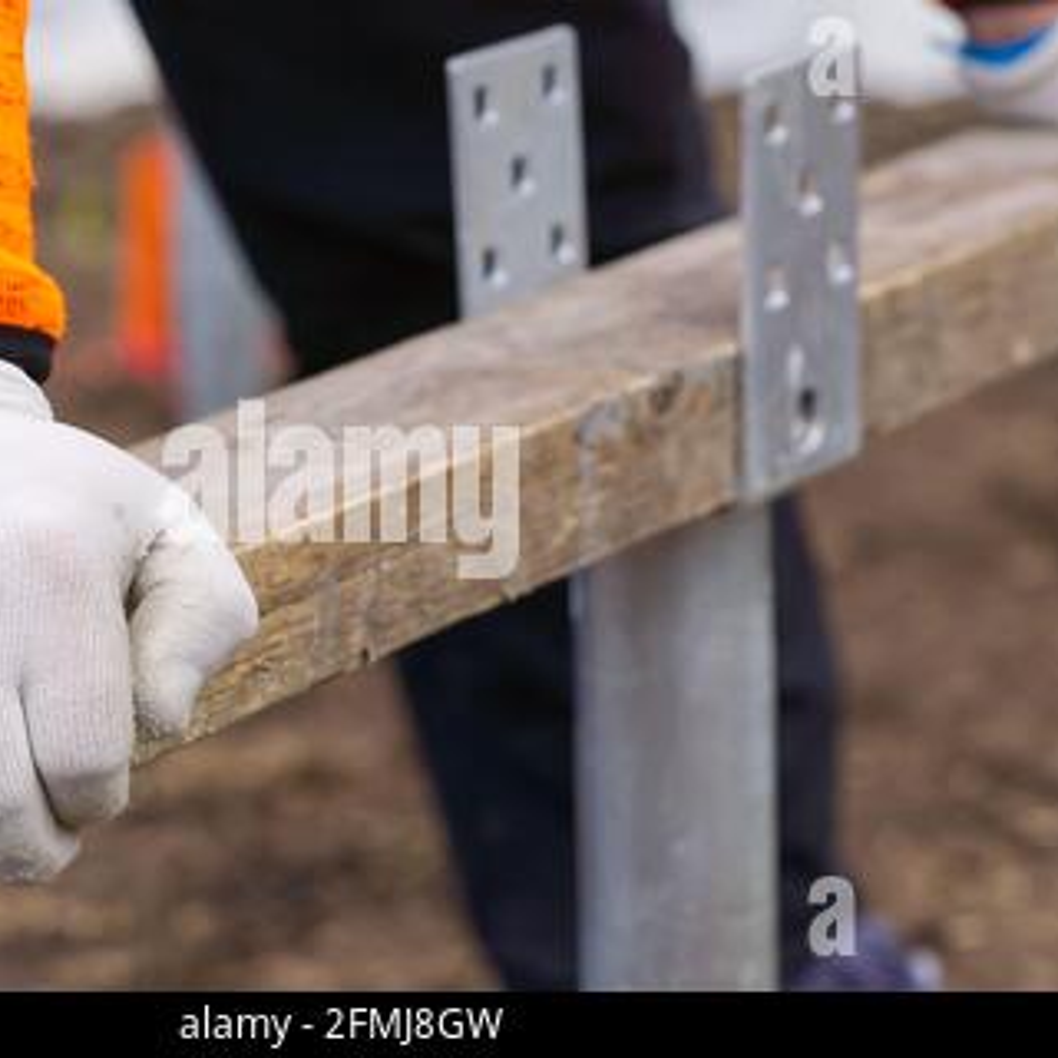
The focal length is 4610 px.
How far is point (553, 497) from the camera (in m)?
1.439
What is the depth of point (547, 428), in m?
1.427
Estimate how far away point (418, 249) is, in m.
1.793
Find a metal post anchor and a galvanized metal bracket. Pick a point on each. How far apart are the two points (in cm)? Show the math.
Metal post anchor: at (699, 573), depth ≈ 158.4 cm
Galvanized metal bracket: at (801, 279), depth ≈ 151.5 cm
Gap in the image plane ≈ 10.1 cm
Depth gap = 158.4 - 151.5 = 6.9 cm
Straight-line distance = sqrt(gap in the image plane^2 + depth gap^2) = sqrt(10.1^2 + 6.9^2) = 12.2 cm
